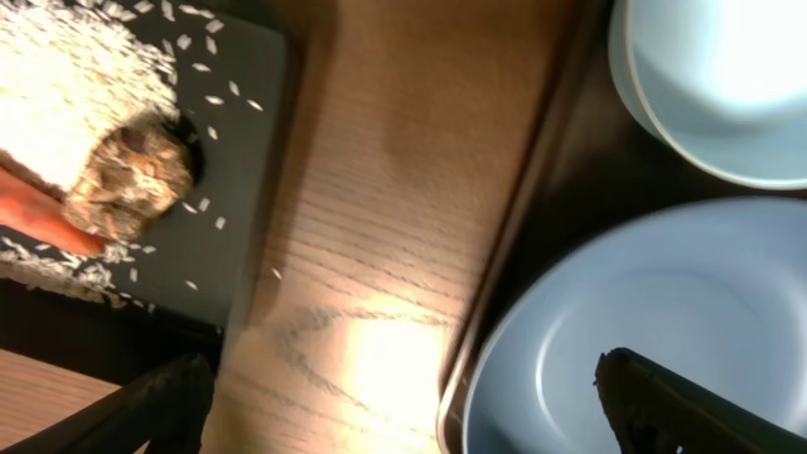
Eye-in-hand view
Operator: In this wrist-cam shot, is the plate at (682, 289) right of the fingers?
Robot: yes
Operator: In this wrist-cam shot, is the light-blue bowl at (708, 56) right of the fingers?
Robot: yes
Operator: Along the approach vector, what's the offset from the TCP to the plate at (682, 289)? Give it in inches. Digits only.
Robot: 3.8
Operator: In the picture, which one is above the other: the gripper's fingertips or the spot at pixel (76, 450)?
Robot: the gripper's fingertips
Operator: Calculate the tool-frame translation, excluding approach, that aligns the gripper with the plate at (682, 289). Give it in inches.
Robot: right: 5.4, then down: 1.7
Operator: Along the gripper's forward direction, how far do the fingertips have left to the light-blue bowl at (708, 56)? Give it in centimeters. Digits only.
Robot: 12.0
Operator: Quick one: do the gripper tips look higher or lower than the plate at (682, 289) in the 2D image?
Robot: lower
